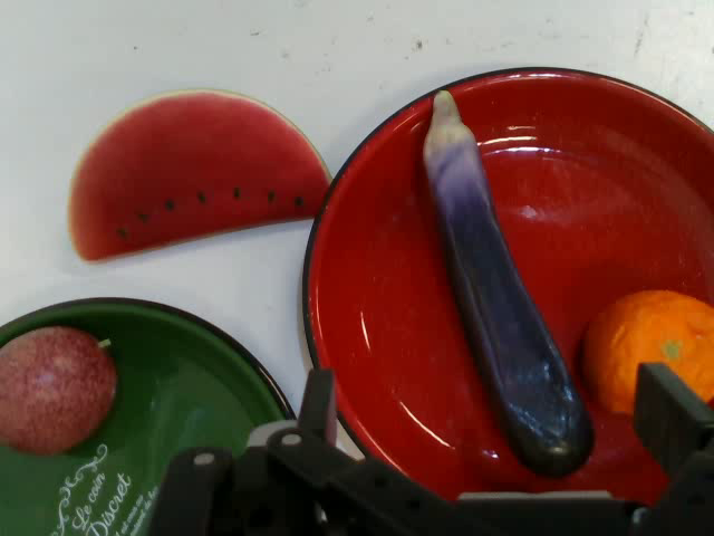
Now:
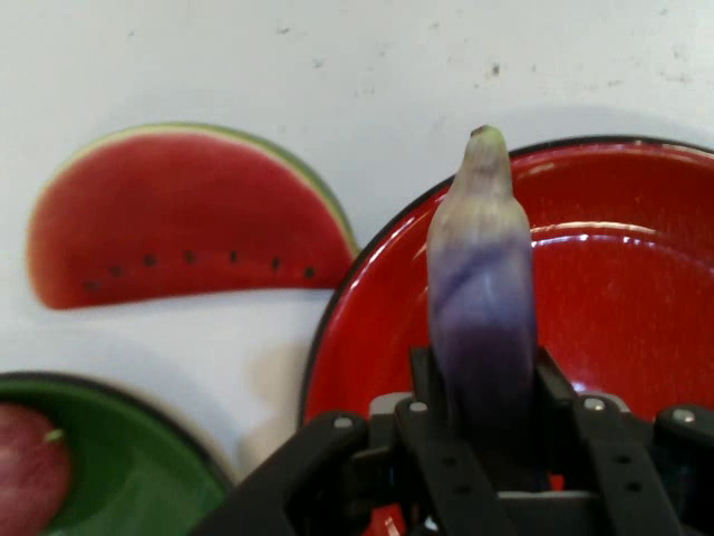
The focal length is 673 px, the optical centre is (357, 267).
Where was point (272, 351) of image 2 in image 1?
[274, 269]
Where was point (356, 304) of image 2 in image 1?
[338, 211]
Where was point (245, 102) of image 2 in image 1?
[230, 87]
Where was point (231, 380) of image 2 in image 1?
[243, 295]
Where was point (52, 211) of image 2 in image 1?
[91, 171]
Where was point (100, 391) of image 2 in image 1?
[142, 304]
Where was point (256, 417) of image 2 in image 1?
[267, 320]
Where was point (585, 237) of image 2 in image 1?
[502, 152]
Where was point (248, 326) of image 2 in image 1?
[252, 253]
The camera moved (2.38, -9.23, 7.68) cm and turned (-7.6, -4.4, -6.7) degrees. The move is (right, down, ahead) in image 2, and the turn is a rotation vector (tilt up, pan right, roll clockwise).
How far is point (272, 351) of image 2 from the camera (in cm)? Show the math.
Same point in image 1: (274, 269)
Lens distortion: small
With the camera's turn undone = (274, 269) rotated by (7.6, 4.4, 6.7) degrees = (331, 173)
Shift in y = 173 - 351 = -178 px
Pixels from centre = 173 - 267 = -94 px
Depth = (focal length * move down - pixels from centre * move ahead) / shift = (673 * (-9.23) - (-94) * 7.68) / (-178) = (-6211.79 - (-721.92)) / (-178) = -5489.87 / (-178) = 30.8 cm
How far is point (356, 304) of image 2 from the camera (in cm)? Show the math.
Same point in image 1: (338, 211)
Lens distortion: small
With the camera's turn undone = (338, 211) rotated by (7.6, 4.4, 6.7) degrees = (402, 121)
Shift in y = 121 - 304 = -183 px
Pixels from centre = 121 - 267 = -146 px
Depth = (focal length * move down - pixels from centre * move ahead) / shift = (673 * (-9.23) - (-146) * 7.68) / (-183) = (-6211.79 - (-1121.28)) / (-183) = -5090.51 / (-183) = 27.8 cm
